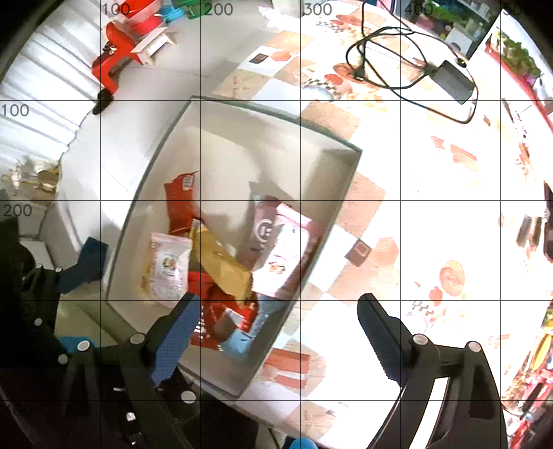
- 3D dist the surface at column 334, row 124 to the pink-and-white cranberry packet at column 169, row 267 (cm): 23.2
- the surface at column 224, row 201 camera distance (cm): 22.1
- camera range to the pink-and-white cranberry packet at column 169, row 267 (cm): 18.2
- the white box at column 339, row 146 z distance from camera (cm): 18.9
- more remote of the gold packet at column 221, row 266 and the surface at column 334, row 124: surface at column 334, row 124
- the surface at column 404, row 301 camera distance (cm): 19.7
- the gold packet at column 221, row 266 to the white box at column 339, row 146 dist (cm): 15.7
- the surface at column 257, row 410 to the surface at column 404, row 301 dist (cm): 22.7
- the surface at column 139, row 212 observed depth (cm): 21.8
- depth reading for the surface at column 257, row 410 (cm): 20.6
